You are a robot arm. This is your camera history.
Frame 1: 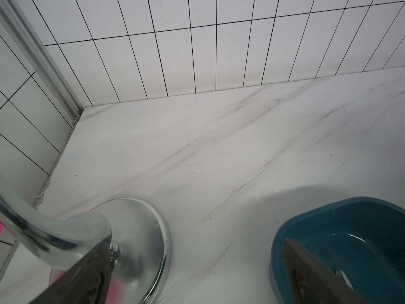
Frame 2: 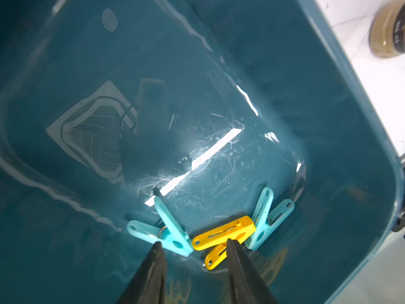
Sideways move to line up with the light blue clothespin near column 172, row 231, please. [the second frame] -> That's 0.6 inches left.
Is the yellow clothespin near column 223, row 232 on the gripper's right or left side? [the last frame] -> Right for the yellow clothespin near column 223, row 232.
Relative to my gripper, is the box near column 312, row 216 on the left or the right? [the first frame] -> My answer: right.
